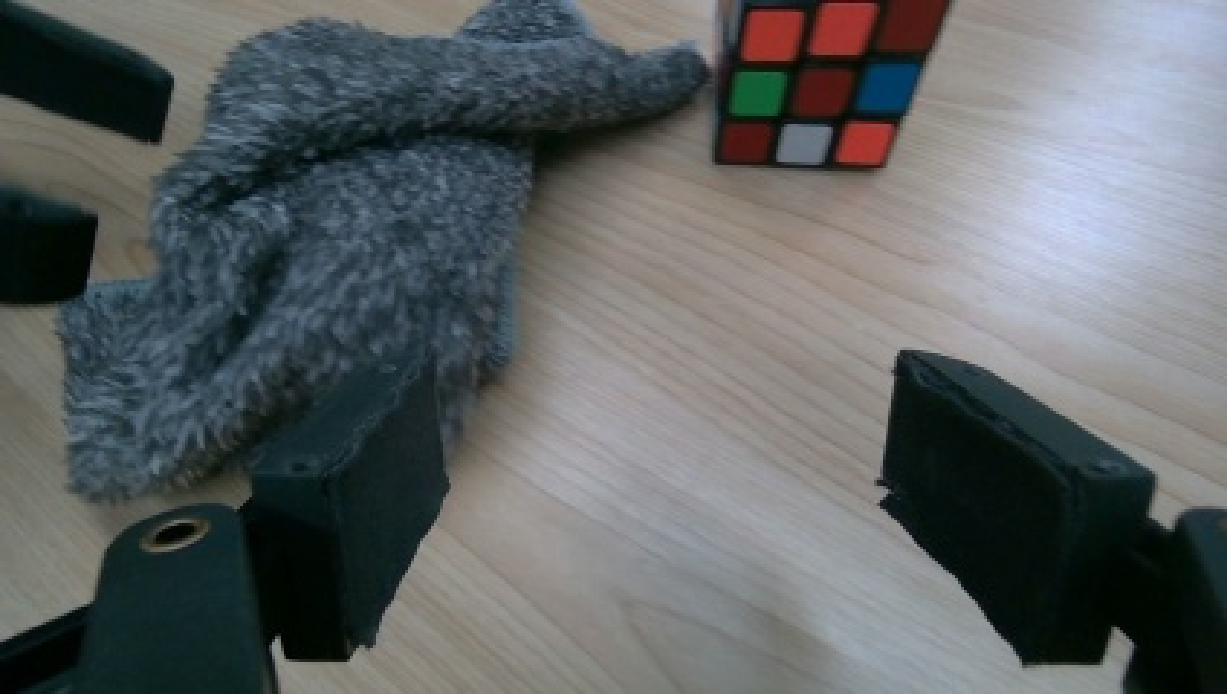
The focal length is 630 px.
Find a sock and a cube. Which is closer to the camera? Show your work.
Sock: pixel (305, 247), depth ≈ 14.4 cm
Cube: pixel (831, 79), depth ≈ 18.0 cm
Compare the depths: 14.4 < 18.0
Answer: sock
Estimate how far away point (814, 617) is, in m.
0.128
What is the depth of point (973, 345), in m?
0.166
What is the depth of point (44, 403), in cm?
16.3
